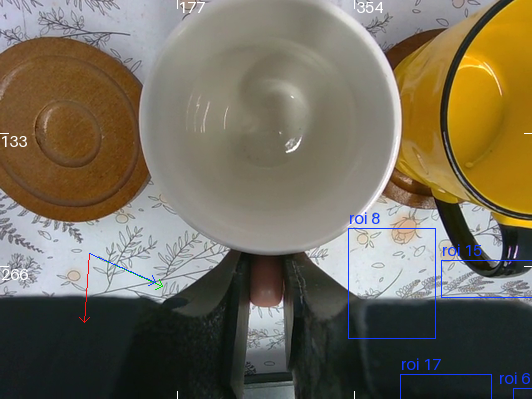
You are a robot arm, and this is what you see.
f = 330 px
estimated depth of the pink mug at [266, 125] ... 14.8 centimeters
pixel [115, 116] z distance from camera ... 19.6 centimeters
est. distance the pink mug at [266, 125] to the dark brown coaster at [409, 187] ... 11.5 centimeters
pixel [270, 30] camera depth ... 11.0 centimeters
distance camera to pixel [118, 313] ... 3.4 centimeters
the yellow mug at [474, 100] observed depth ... 19.4 centimeters
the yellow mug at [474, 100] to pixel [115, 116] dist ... 21.7 centimeters
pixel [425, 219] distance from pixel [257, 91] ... 15.3 centimeters
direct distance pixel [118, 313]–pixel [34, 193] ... 21.4 centimeters
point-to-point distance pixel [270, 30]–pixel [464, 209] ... 18.7 centimeters
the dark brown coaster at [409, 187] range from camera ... 21.1 centimeters
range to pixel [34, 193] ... 20.2 centimeters
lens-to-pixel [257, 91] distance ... 13.9 centimeters
